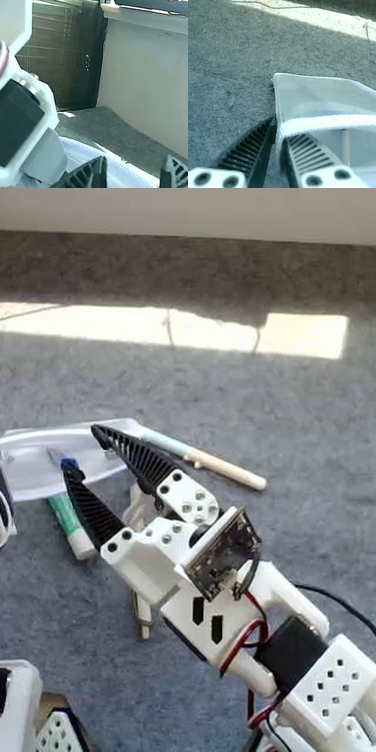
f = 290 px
- Would the spot at (x=66, y=17) be more than 65 inches from the camera in this shot?
- No.
- Tell me how far into the scene the spot at (x=172, y=114) sits, measured from the camera. (Unit: inches) Roughly is fine.
- 24 inches.
- distance camera the spot at (x=39, y=8)
(Unit: inches) Roughly is fine.
- 27 inches.
- So how far away from us is the spot at (x=114, y=7) in this picture? (Unit: inches) Roughly is fine.
- 26 inches.
